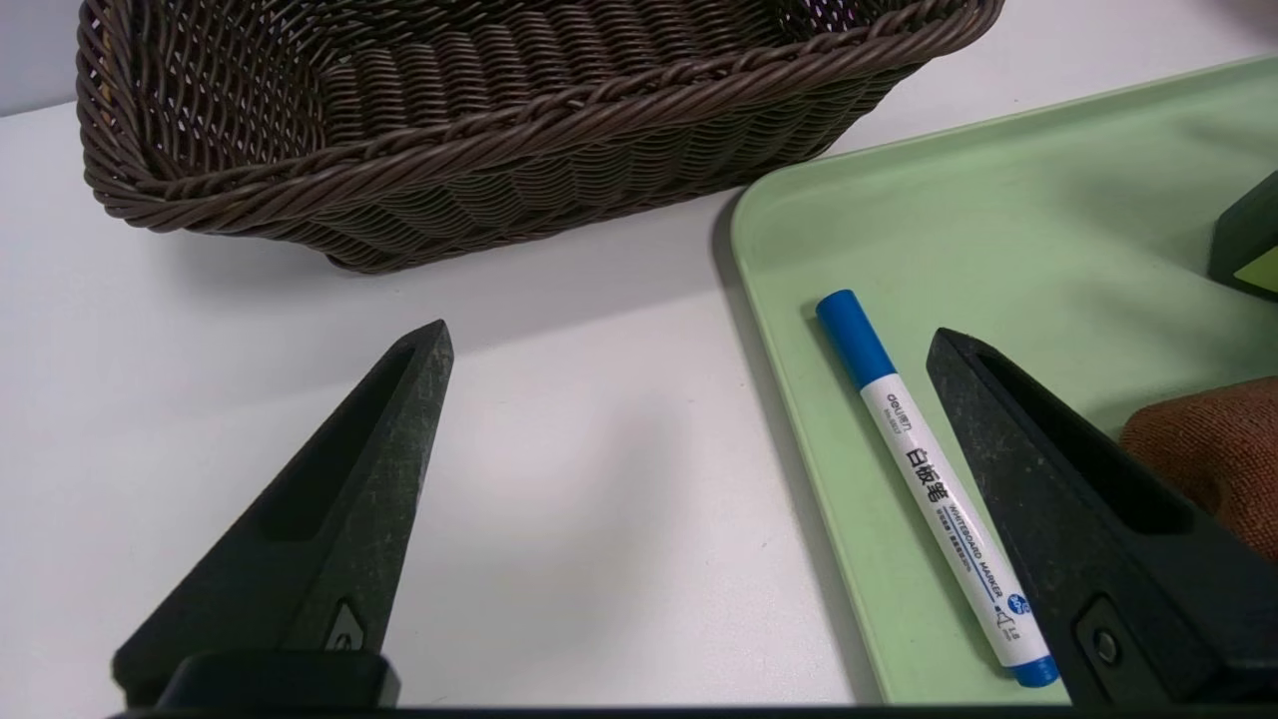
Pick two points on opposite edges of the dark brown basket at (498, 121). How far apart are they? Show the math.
Physical span ≈ 26.8 cm
Edge pixels: (81, 137), (838, 137)
Span in the image = 838 - 81 = 757 px
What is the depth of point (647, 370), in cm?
26.2
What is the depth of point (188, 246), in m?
0.309
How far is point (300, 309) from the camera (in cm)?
28.8
